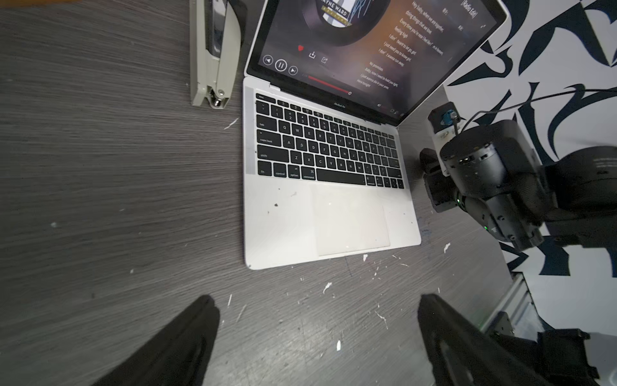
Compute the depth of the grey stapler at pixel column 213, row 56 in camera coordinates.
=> The grey stapler at pixel column 213, row 56 has a depth from the camera of 8.8 inches.
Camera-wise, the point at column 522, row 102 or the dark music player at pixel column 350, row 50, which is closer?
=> Of the point at column 522, row 102 and the dark music player at pixel column 350, row 50, the lower depth value goes to the dark music player at pixel column 350, row 50.
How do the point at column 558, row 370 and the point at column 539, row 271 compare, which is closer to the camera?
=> Weighing the point at column 558, row 370 against the point at column 539, row 271 for camera distance, the nearer is the point at column 558, row 370.
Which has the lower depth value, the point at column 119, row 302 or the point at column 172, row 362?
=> Between the point at column 119, row 302 and the point at column 172, row 362, the one that comes first in depth is the point at column 172, row 362.
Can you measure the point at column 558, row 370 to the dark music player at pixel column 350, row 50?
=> From the point at column 558, row 370 to the dark music player at pixel column 350, row 50 it is 21.3 inches.
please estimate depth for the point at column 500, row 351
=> From where the picture was taken, the point at column 500, row 351 is about 2.6 inches away.
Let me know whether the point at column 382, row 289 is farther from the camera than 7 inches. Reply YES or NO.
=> YES
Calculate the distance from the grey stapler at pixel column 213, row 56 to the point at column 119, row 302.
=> The distance of the grey stapler at pixel column 213, row 56 from the point at column 119, row 302 is about 8.6 inches.
